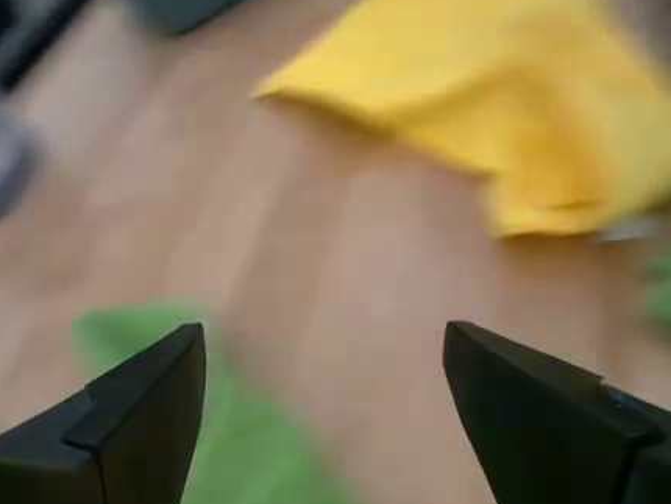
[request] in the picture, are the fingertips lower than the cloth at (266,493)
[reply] No
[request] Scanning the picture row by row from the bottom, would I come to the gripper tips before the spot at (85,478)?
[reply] No
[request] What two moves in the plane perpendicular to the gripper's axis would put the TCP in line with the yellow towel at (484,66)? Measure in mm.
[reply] 124 millimetres right; 65 millimetres up
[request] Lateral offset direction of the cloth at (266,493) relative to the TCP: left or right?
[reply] Left
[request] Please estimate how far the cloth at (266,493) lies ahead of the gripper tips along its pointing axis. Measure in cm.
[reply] 8.0 centimetres
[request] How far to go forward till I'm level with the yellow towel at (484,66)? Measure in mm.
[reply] 252 millimetres
